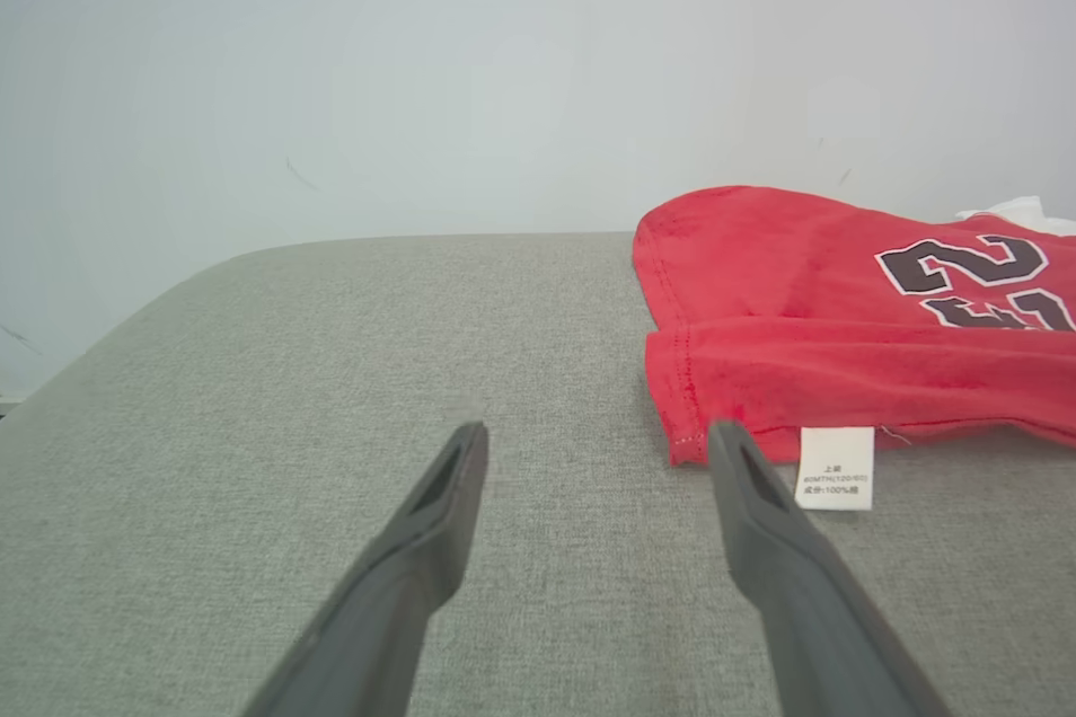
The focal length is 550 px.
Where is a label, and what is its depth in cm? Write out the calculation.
Position in the image: (834, 469)
Edges: (833, 509), (835, 428)
Size in the image = √((835 − 833)² + (509 − 428)²) = 81 px
True size ≈ 3.1 cm
Distance from the camera = focal length × true size ÷ size in the image = 550 × 3.1 ÷ 81 = 21.0 cm
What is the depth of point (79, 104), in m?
0.524
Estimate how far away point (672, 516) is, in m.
0.199
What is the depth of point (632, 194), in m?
0.586
